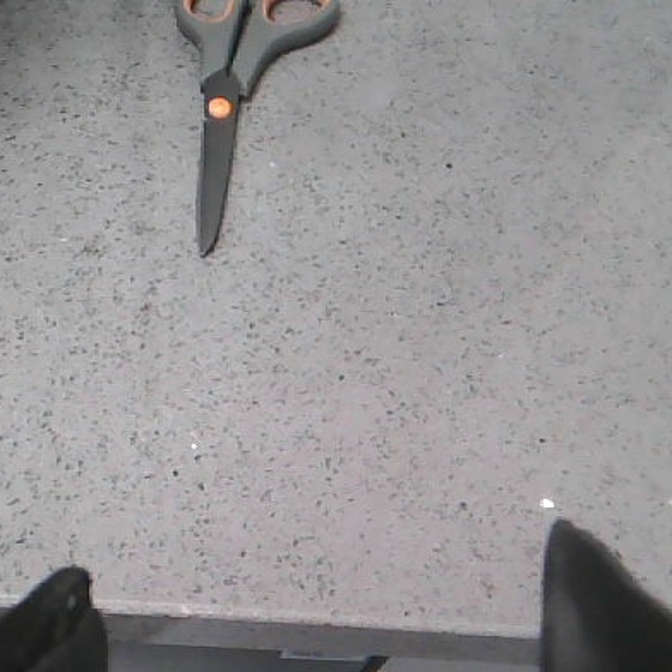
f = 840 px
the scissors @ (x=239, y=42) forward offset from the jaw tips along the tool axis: 345 mm
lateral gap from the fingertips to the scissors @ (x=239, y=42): Left: 41 mm
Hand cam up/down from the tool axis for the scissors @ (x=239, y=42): Up
